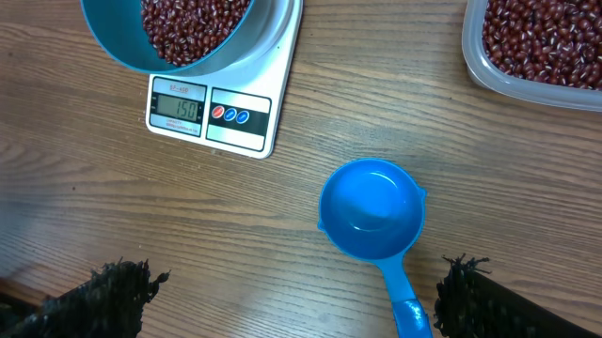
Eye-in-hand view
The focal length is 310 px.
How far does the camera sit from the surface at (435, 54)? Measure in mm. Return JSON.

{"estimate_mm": 289}

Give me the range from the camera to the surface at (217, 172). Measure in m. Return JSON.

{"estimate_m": 0.344}

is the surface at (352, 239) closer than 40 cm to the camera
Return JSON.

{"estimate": true}

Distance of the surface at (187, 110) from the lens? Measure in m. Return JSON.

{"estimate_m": 0.333}

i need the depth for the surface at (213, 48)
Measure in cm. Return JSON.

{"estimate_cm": 28.3}

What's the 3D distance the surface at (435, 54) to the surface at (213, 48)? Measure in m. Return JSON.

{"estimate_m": 0.210}

